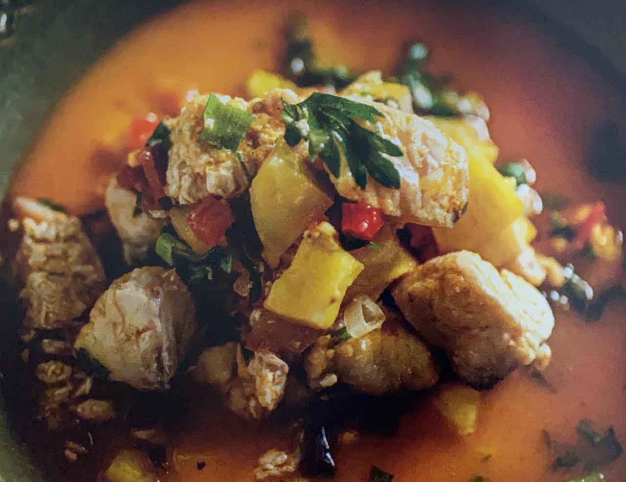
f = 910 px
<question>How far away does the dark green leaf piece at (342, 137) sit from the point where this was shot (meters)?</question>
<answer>0.220 meters.</answer>
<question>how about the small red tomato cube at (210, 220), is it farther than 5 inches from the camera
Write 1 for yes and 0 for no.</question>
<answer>1</answer>
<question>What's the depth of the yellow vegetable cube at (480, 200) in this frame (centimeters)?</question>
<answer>About 23.5 centimeters.</answer>
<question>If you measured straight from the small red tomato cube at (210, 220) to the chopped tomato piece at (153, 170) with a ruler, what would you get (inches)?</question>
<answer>Somewhere around 1.0 inches.</answer>
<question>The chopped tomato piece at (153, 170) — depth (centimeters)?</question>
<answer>It's roughly 24.0 centimeters from the lens.</answer>
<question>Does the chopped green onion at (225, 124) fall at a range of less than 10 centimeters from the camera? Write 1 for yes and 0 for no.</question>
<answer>0</answer>
